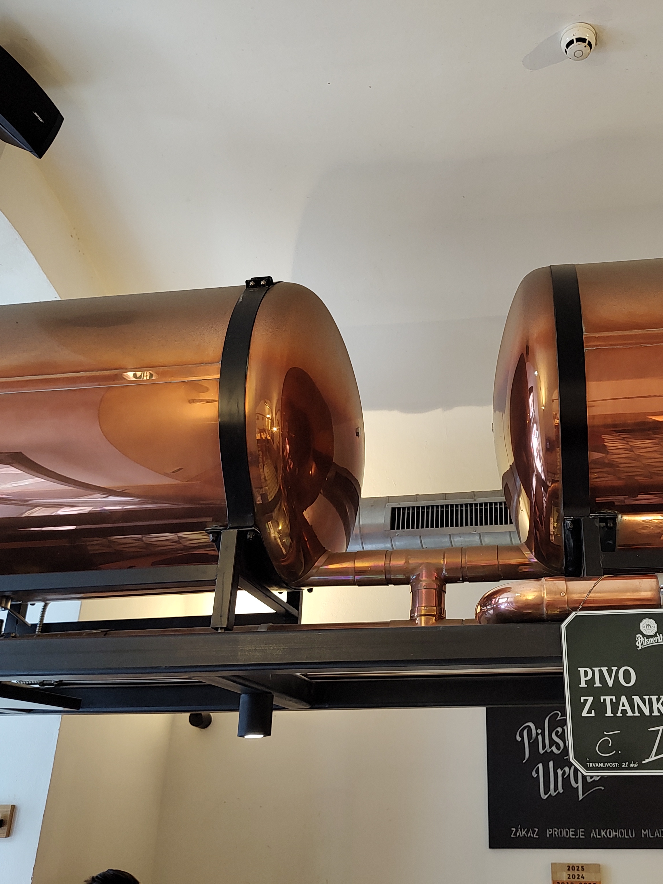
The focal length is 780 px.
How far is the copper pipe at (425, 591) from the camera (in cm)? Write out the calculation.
Edge pixels: (427, 565), (427, 625)
Physical size ≈ 15.0 cm
Apparent size = 625 − 565 = 60 px
Depth = focal length × physical size / apparent size = 780 × 15.0 / 60 = 195.0 cm
